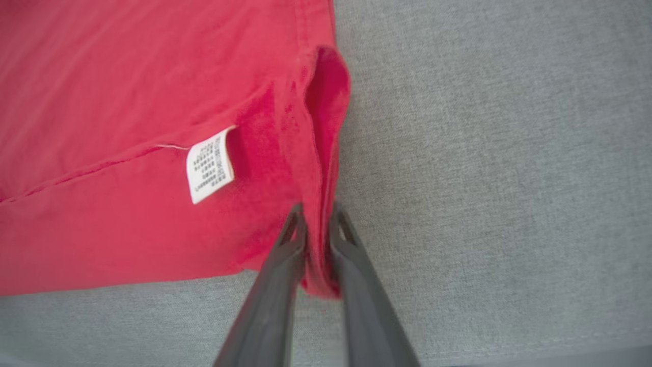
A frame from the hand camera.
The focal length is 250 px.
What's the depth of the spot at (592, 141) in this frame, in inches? 4.0in
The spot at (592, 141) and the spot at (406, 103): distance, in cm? 8.3cm
